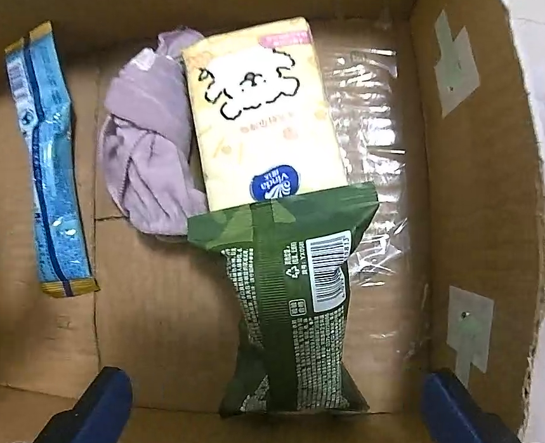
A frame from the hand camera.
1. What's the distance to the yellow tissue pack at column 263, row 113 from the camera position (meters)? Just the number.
0.162
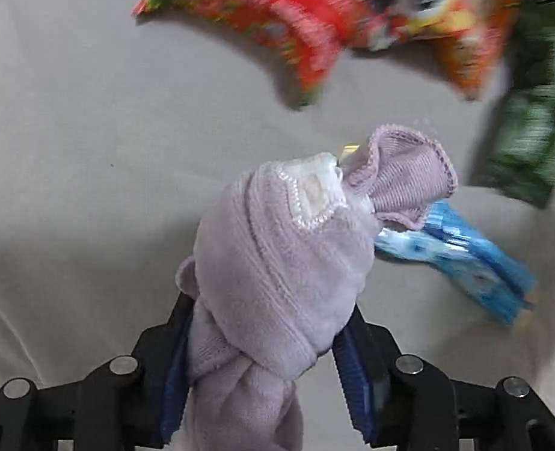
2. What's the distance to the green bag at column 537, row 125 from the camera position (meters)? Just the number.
0.185
